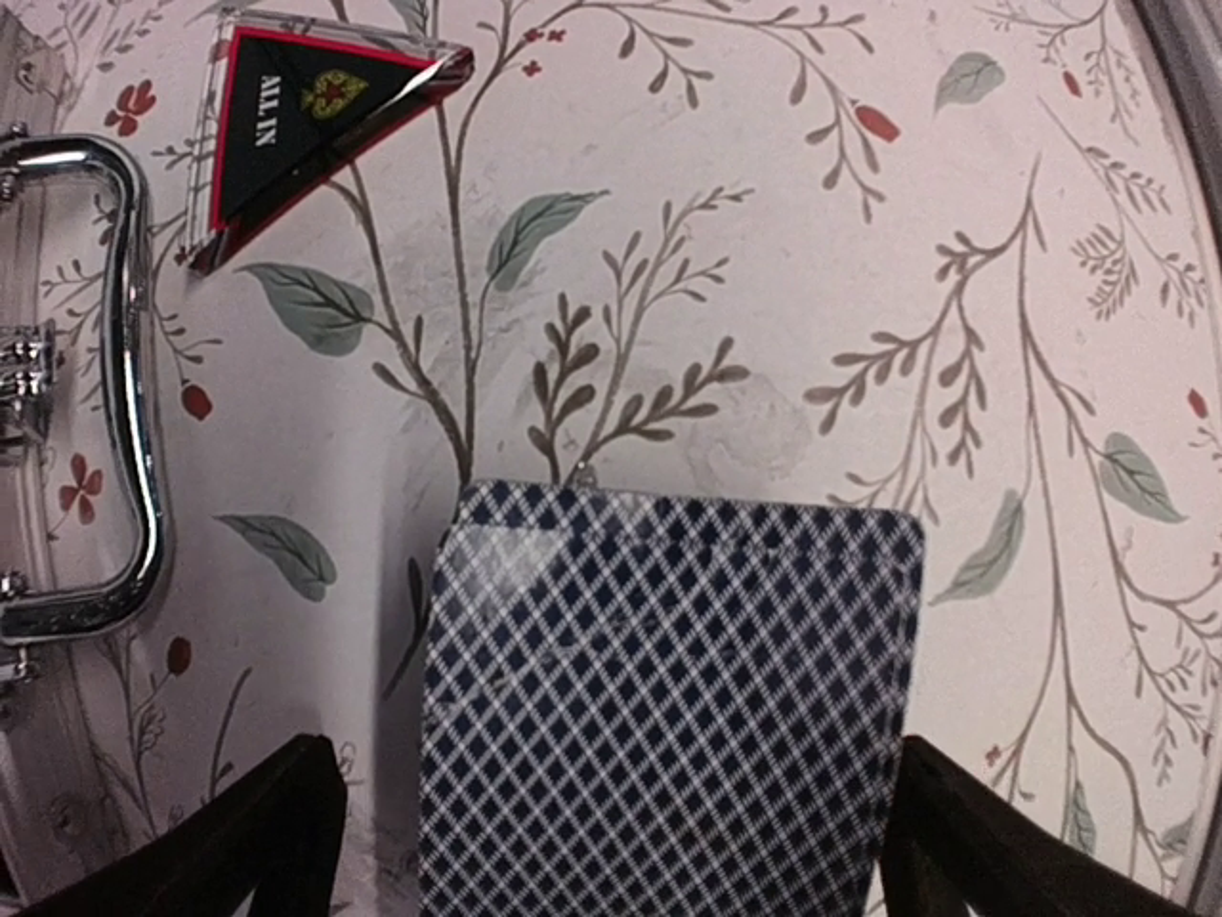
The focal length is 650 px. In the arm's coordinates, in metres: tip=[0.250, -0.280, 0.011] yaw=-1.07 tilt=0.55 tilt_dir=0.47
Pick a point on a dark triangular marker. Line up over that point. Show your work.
Dark triangular marker: pixel (302, 94)
Going straight down, the gripper lands at: (608, 779)
Offset right in the picture ≈ -0.063 m
Offset up in the picture ≈ 0.127 m
Picture right, in the arm's axes = (cos(yaw), sin(yaw)) = (cos(-1.07), sin(-1.07)) = (0.480, -0.877)
Picture up, in the arm's axes = (-sin(yaw), cos(yaw)) = (0.877, 0.480)
Move = offset right * picture right + offset up * picture up = -0.063 * (0.480, -0.877) + 0.127 * (0.877, 0.480) = (0.081, 0.116) m
New position = tip + move = (0.250, -0.280) + (0.081, 0.116) = (0.331, -0.164) m
Length of the move = sqrt(0.081^2 + 0.116^2) = 0.141 m
Lined up before moving (within 0.02 m)? 0.141 >= 0.02, so no
